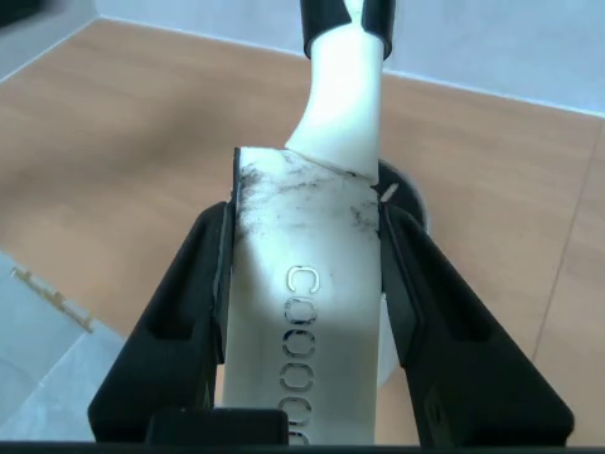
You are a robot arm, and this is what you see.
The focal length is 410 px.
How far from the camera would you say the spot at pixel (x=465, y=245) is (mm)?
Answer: 515 millimeters
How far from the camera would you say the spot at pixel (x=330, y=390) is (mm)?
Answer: 113 millimeters
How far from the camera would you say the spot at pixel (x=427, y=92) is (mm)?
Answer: 712 millimeters
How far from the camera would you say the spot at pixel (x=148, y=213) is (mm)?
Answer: 607 millimeters
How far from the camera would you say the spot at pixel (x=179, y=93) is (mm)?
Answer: 813 millimeters
